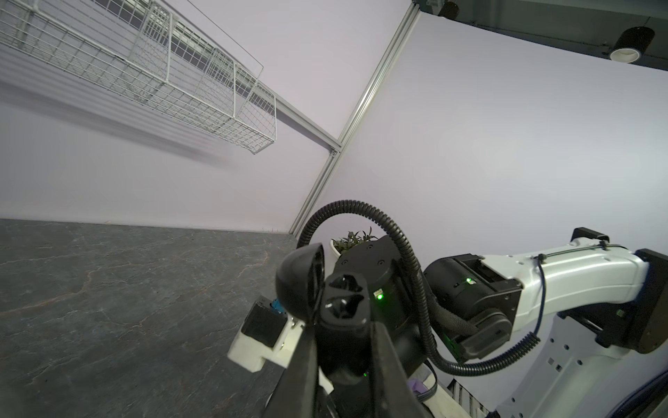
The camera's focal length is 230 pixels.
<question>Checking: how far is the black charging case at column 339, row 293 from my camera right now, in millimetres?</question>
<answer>It's 87 mm away.</answer>
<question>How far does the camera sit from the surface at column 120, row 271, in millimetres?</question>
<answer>The camera is 398 mm from the surface at column 120, row 271.</answer>
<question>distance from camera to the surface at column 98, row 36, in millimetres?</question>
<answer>363 mm or so.</answer>
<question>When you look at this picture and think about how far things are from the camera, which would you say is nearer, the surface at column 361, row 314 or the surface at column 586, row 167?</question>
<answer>The surface at column 361, row 314 is closer.</answer>
